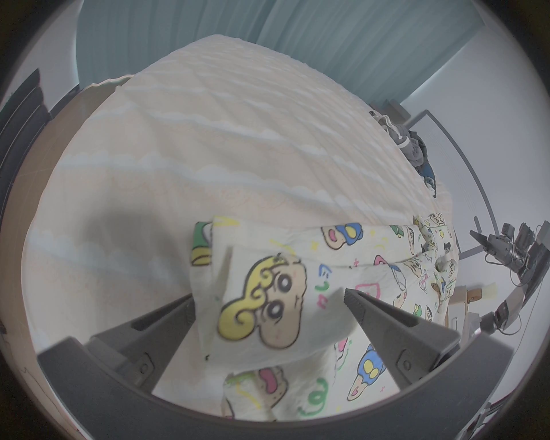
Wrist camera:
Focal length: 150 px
the surface at [266, 175] depth (from camera): 14 cm
lens-to-surface at [392, 197] distance: 25 cm
more distant of the surface at [277, 231] / the surface at [382, 147]: The surface at [382, 147]
the surface at [209, 125] depth value: 14 cm
estimated depth of the surface at [218, 151]: 13 cm
